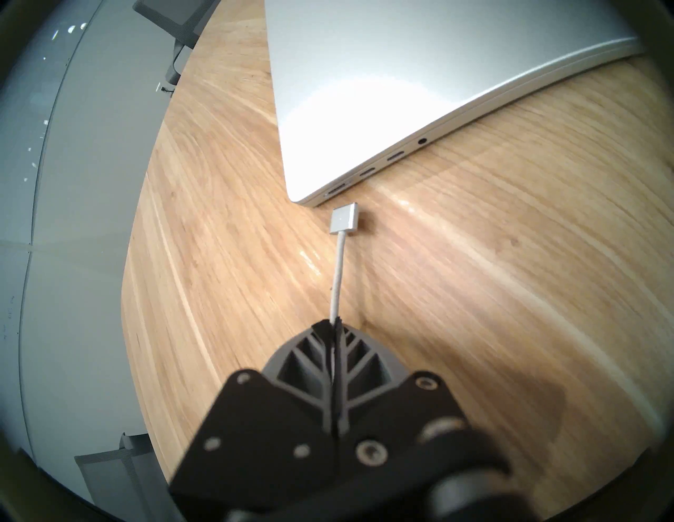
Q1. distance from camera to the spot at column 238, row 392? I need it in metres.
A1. 0.064 m

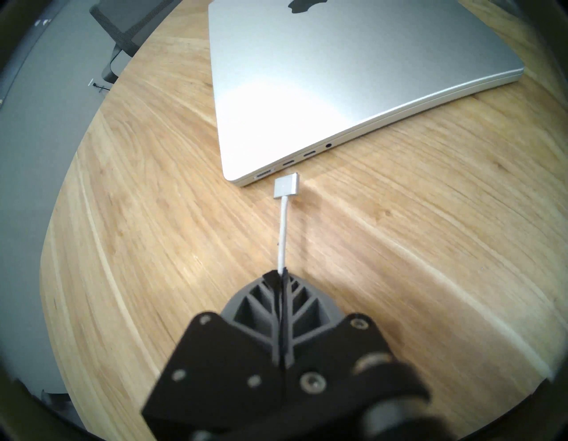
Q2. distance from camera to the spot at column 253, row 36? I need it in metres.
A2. 0.179 m

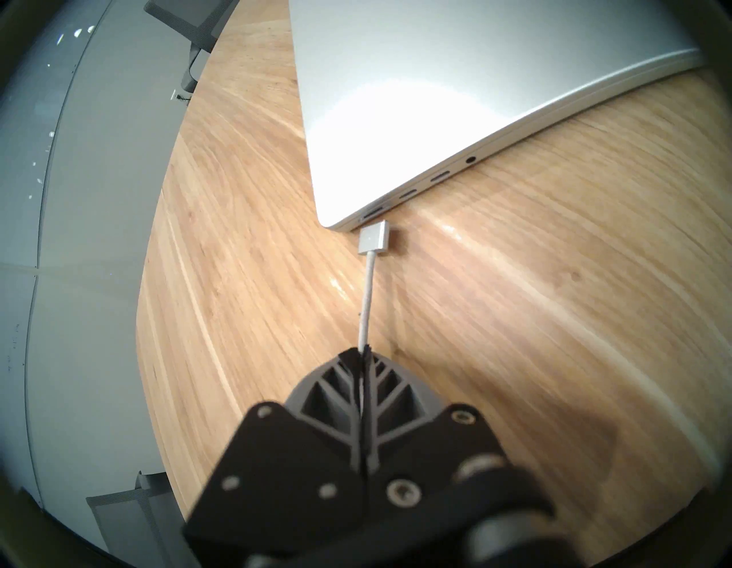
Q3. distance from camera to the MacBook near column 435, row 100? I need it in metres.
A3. 0.101 m

